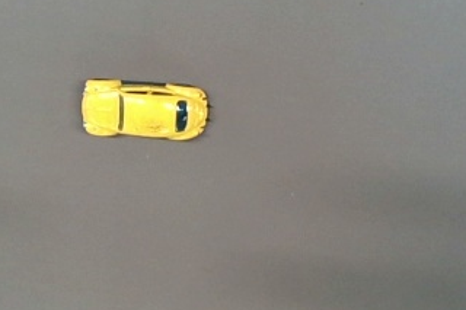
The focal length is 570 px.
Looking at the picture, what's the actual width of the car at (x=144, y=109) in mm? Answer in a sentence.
My estimate is 45 mm.
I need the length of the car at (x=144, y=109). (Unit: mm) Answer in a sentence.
I'd guess 106 mm.
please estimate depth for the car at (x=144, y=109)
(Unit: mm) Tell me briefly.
458 mm or so.
